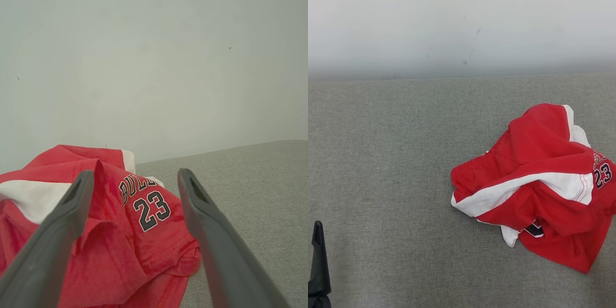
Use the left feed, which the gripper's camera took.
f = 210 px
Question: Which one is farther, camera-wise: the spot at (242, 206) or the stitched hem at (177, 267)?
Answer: Looking at the spot at (242, 206) and the stitched hem at (177, 267), the one further back is the spot at (242, 206).

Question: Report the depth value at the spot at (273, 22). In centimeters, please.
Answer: The distance from the camera to the spot at (273, 22) is 51.8 centimeters.

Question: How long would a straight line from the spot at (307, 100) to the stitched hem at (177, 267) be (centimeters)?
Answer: distance from the spot at (307, 100) to the stitched hem at (177, 267) is roughly 61.1 centimeters

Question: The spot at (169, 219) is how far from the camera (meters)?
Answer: From the lens, the spot at (169, 219) is about 0.227 meters away.

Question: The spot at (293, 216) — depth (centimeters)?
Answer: In this image, the depth of the spot at (293, 216) is roughly 26.0 centimeters.

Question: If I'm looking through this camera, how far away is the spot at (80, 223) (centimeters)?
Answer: Seen from the camera, the spot at (80, 223) lies at a depth of 8.6 centimeters.

